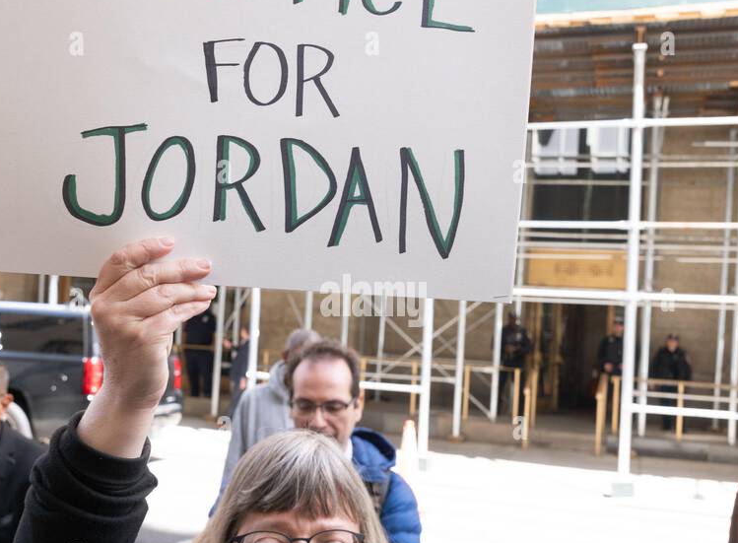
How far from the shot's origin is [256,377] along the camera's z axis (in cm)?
1058

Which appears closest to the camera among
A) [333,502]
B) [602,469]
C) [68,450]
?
[68,450]

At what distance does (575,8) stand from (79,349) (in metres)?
6.29

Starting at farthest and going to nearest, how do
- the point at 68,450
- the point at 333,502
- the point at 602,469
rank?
the point at 602,469, the point at 333,502, the point at 68,450

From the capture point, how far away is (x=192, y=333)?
14635 mm

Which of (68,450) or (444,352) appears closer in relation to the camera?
(68,450)

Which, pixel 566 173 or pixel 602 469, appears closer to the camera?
pixel 602 469

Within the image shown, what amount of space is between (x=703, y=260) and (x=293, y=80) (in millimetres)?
10913

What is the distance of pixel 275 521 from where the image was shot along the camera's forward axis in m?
1.39

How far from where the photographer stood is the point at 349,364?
2908mm

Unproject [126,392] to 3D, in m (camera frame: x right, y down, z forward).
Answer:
(-0.31, 0.15, 1.08)

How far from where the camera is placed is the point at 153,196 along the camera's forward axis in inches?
49.7

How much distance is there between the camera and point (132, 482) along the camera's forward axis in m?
1.10

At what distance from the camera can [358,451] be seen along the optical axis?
274 centimetres

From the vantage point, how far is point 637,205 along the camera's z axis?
904 cm

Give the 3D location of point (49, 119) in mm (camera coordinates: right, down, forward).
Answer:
(-460, -216, 1266)

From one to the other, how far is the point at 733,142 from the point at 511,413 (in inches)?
203

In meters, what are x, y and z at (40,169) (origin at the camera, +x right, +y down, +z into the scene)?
(-0.47, -0.14, 1.26)

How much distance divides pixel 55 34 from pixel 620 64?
31.9ft

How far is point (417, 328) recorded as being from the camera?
47.7 feet

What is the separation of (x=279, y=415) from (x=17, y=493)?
134cm

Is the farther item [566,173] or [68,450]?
[566,173]

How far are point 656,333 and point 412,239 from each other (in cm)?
1308
